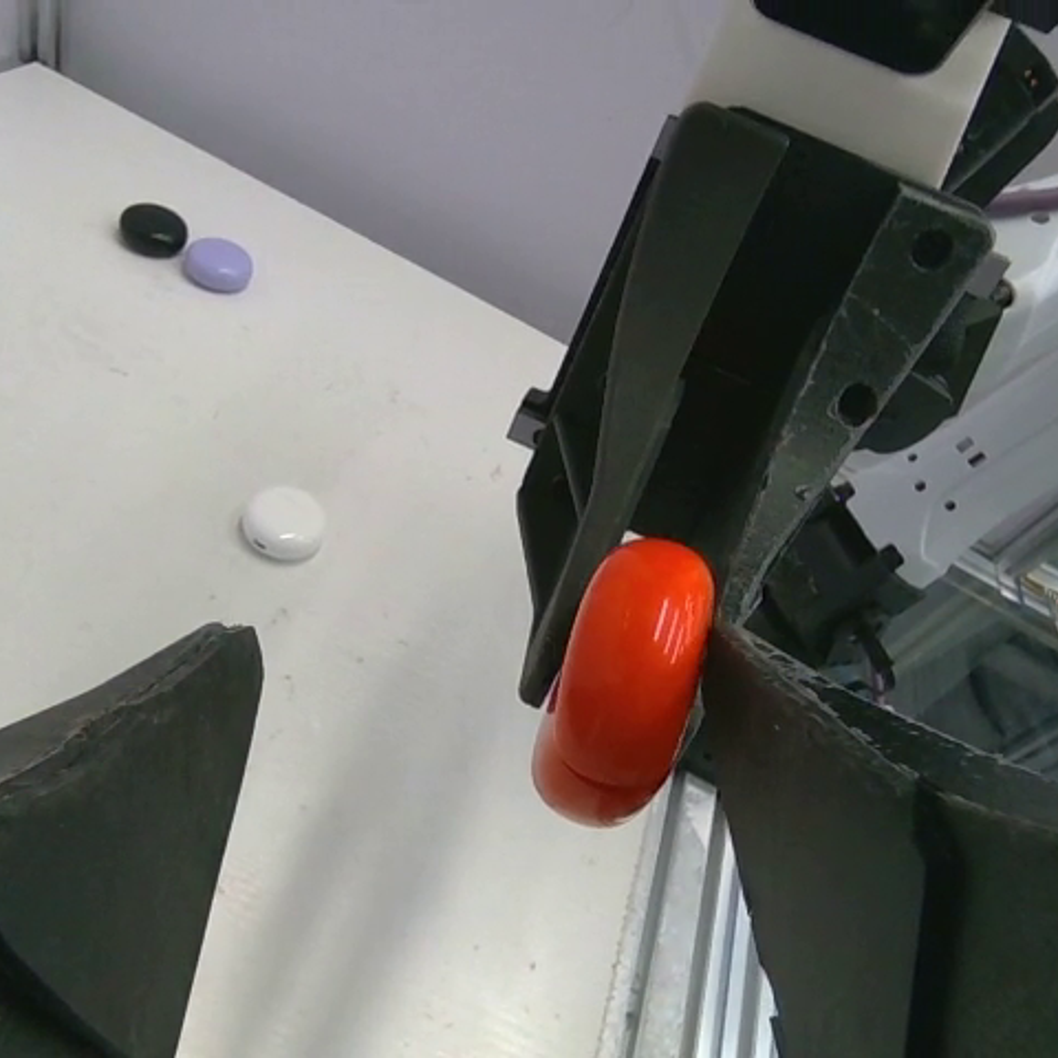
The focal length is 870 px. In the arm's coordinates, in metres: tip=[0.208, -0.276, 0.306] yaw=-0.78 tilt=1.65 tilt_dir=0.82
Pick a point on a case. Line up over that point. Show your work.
Case: pixel (629, 673)
Going straight down, the gripper lands at: (238, 1052)
Error right in the picture ≈ 0.019 m
Error up in the picture ≈ -0.015 m, after correcting for the viewing angle (in raw pixels, the point is above the landing spot)
Picture right, in the arm's axes = (cos(yaw), sin(yaw)) = (cos(-0.78), sin(-0.78)) = (0.711, -0.703)
Picture up, in the arm's axes = (-sin(yaw), cos(yaw)) = (0.703, 0.711)
Move = error right × picture right + error up × picture up = 0.019 × (0.711, -0.703) + (-0.015) × (0.703, 0.711) = (0.003, -0.024) m
New position = tip + move = (0.208, -0.276) + (0.003, -0.024) = (0.211, -0.300) m
Length of the move = √(0.003² + (-0.024)²) = 0.024 m
Lined up before moving (within 0.02 m)? 0.024 ≥ 0.02, so no
